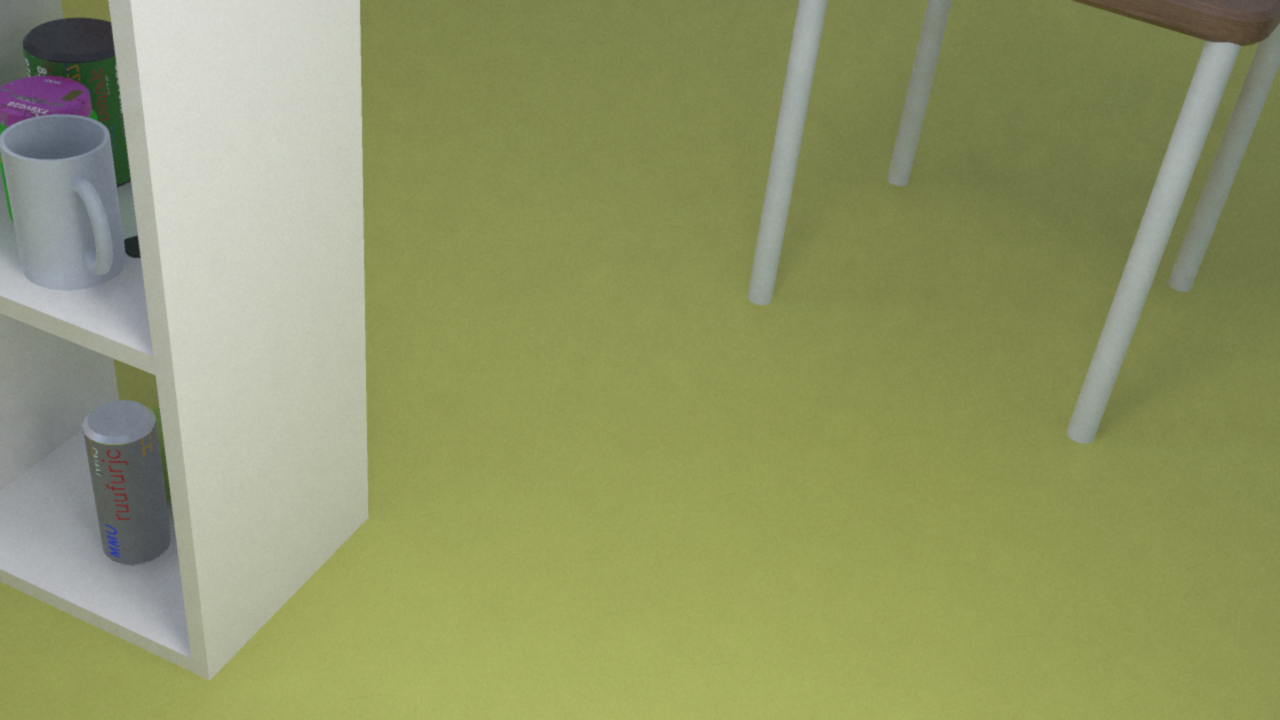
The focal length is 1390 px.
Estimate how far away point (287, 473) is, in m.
1.064
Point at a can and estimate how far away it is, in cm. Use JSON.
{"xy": [127, 481], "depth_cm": 106.9}
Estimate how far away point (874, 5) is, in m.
2.370
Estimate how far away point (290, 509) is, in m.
1.086
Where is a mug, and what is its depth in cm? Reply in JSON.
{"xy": [64, 201], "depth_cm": 90.0}
